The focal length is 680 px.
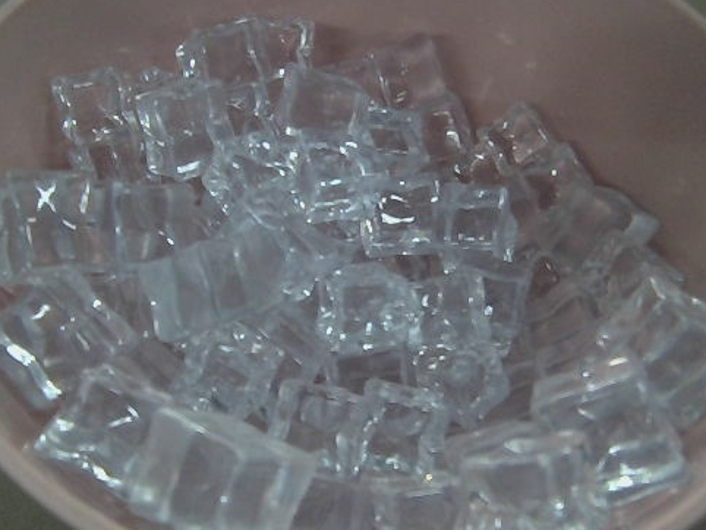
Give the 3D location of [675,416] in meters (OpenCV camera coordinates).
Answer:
(0.071, 0.034, 0.151)

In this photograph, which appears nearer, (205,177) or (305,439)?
(305,439)

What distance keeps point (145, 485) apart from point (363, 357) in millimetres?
69

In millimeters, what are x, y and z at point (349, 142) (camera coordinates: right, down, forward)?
(-1, -37, 205)

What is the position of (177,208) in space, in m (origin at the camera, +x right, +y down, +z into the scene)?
(-0.048, -0.015, 0.186)

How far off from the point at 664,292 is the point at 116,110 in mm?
152

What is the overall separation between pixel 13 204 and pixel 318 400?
0.276 ft

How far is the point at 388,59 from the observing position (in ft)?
0.741

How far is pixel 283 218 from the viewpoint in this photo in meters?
0.188

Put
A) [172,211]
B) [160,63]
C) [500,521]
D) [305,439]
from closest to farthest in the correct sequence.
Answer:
[500,521] < [305,439] < [172,211] < [160,63]

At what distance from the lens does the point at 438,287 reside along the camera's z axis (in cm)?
18.3

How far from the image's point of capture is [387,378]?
0.173m

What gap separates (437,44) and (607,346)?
0.115 m

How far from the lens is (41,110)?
175mm

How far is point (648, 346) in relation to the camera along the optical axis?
0.521 feet

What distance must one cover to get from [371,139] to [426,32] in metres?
0.047

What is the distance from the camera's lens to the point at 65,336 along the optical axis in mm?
147

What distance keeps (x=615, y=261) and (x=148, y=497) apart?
0.137m

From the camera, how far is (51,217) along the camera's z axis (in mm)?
161

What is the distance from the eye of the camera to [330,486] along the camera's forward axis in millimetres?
136

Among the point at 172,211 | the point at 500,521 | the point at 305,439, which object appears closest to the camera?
the point at 500,521

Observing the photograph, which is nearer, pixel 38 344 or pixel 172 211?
pixel 38 344
